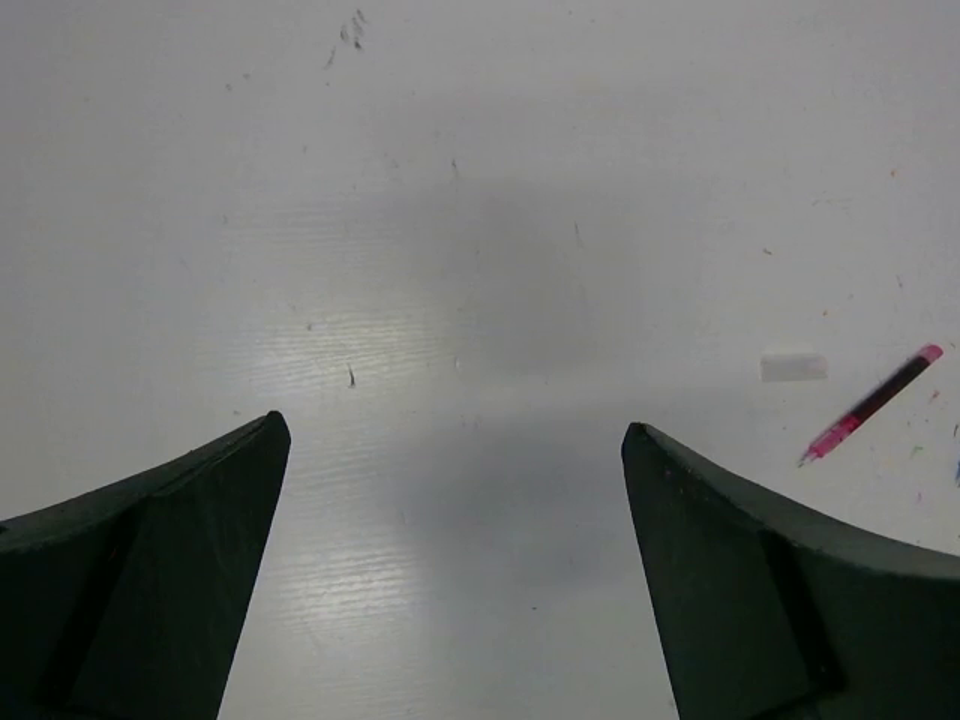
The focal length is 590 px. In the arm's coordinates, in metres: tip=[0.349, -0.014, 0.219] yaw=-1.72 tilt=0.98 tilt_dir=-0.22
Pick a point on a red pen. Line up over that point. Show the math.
Red pen: at (927, 356)
Spot straight below the gripper: (436, 426)
Offset right in the picture ~ 0.324 m
Offset up in the picture ~ 0.049 m
Picture right, in the arm's axes = (cos(yaw), sin(yaw)) = (cos(-1.72), sin(-1.72)) = (-0.149, -0.989)
Picture up, in the arm's axes = (-sin(yaw), cos(yaw)) = (0.989, -0.149)
Move = offset right * picture right + offset up * picture up = 0.324 * (-0.149, -0.989) + 0.049 * (0.989, -0.149) = (0.000, -0.328) m
Goal = tip + move = (0.349, -0.014) + (0.000, -0.328) = (0.349, -0.342) m
Distance to move = sqrt(0.000**2 + (-0.328)**2) = 0.328 m
Lined up already (within 0.02 m)? 0.328 >= 0.02, so no
